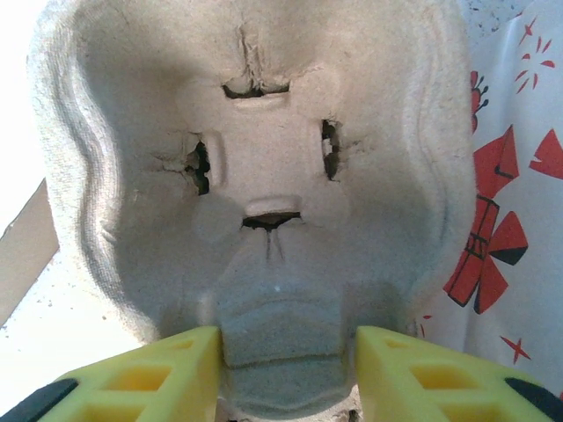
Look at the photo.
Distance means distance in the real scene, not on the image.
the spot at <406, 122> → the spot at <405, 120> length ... 0.1 centimetres
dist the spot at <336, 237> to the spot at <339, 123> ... 3.8 centimetres
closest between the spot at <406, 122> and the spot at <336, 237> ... the spot at <406, 122>
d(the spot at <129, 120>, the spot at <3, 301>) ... 13.2 centimetres
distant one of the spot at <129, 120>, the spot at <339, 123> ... the spot at <339, 123>
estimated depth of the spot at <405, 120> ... 9.0 centimetres
